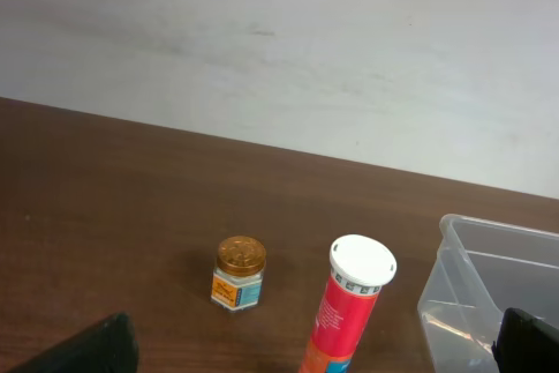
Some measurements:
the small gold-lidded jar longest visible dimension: 6cm
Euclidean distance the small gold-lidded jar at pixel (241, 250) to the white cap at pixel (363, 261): 15cm
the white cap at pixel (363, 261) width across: 3cm
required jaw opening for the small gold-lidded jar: 4cm
